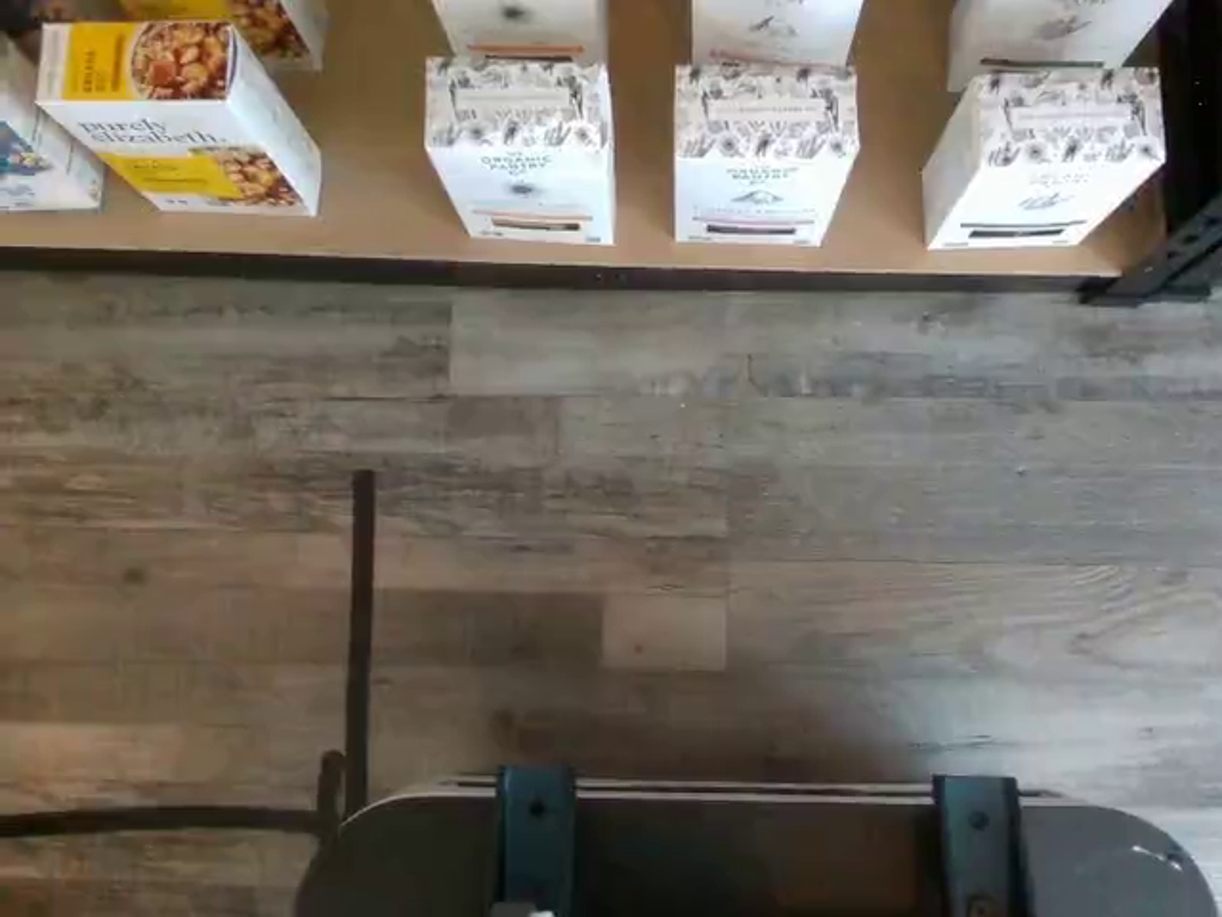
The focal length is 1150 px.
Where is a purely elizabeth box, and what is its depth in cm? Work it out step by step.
Position in the image: (174, 107)
Edges: (40, 107), (297, 120)
Span in the image = √((297 − 40)² + (120 − 107)²) = 257 px
Real span ≈ 18.0 cm
Depth = focal length × real span ÷ span in the image = 1150 × 18.0 ÷ 257 = 80.5 cm
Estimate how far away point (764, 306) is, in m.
1.01
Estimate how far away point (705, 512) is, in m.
0.99
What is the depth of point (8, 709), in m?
0.99
